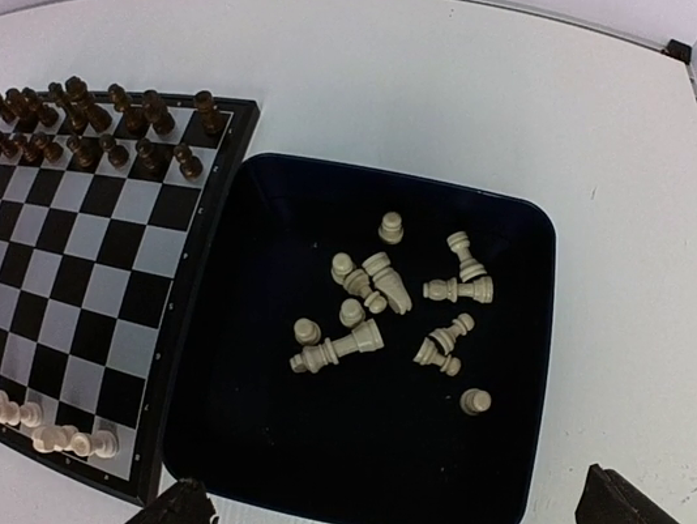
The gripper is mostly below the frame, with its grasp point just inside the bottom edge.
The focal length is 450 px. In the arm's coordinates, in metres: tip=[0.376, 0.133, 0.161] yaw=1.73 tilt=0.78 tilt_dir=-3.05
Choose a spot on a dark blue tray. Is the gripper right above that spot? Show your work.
Dark blue tray: pixel (368, 444)
Where the gripper would land: (378, 455)
Offset right in the picture ≈ -0.005 m
Offset up in the picture ≈ 0.007 m
Picture right, in the arm's axes = (cos(yaw), sin(yaw)) = (cos(1.73), sin(1.73)) = (-0.159, 0.987)
Picture up, in the arm's axes = (-sin(yaw), cos(yaw)) = (-0.987, -0.159)
Move = offset right × picture right + offset up × picture up = -0.005 × (-0.159, 0.987) + 0.007 × (-0.987, -0.159) = (-0.006, -0.006) m
Target = tip + move = (0.376, 0.133) + (-0.006, -0.006) = (0.370, 0.127) m
Distance to move = √((-0.006)² + (-0.006)²) = 0.008 m
Lined up (within 0.02 m)? 0.008 < 0.02, so yes
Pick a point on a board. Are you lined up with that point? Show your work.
Board: pixel (98, 246)
Where the gripper would land: (378, 455)
Offset right in the picture ≈ -0.190 m
Offset up in the picture ≈ 0.126 m
Picture right, in the arm's axes = (cos(yaw), sin(yaw)) = (cos(1.73), sin(1.73)) = (-0.159, 0.987)
Picture up, in the arm's axes = (-sin(yaw), cos(yaw)) = (-0.987, -0.159)
Move = offset right × picture right + offset up × picture up = -0.190 × (-0.159, 0.987) + 0.126 × (-0.987, -0.159) = (-0.094, -0.208) m
Target = tip + move = (0.376, 0.133) + (-0.094, -0.208) = (0.282, -0.075) m
Distance to move = √((-0.094)² + (-0.208)²) = 0.228 m
Lined up (within 0.02 m)? 0.228 ≥ 0.02, so no
